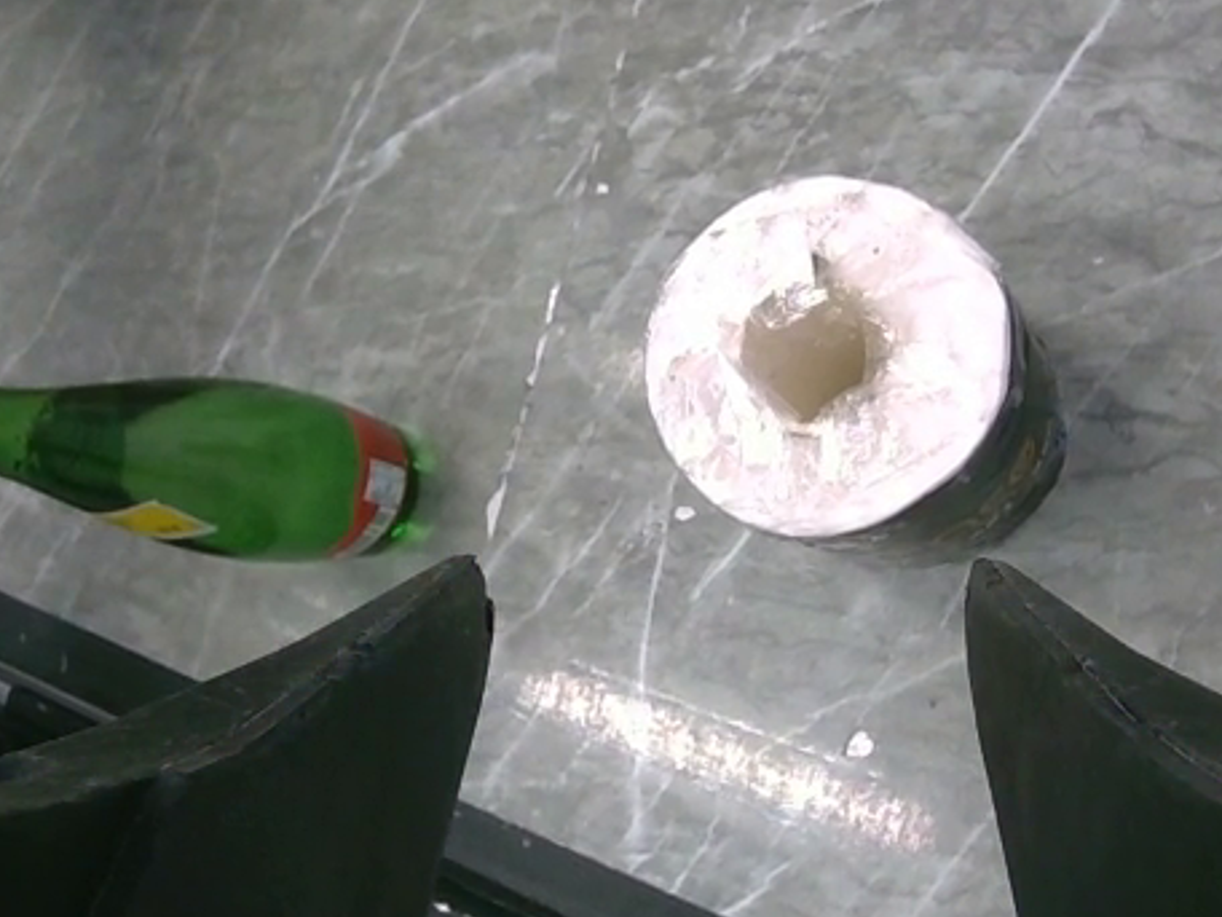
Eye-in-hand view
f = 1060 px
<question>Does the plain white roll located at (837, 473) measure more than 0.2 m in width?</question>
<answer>No</answer>
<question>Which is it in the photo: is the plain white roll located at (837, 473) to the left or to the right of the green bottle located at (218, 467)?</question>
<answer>Right</answer>
